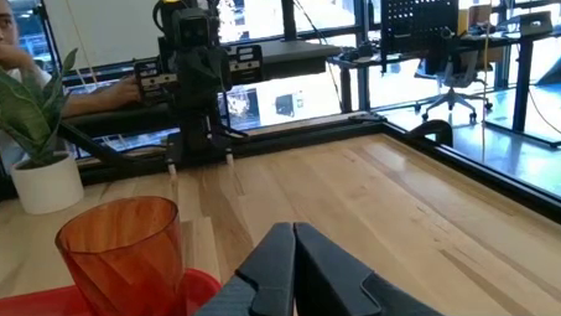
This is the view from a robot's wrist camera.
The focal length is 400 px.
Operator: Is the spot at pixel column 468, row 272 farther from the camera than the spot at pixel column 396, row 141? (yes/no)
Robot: No.
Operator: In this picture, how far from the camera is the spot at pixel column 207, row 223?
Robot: Approximately 0.534 m.
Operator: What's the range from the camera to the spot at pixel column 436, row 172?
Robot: Approximately 0.615 m.
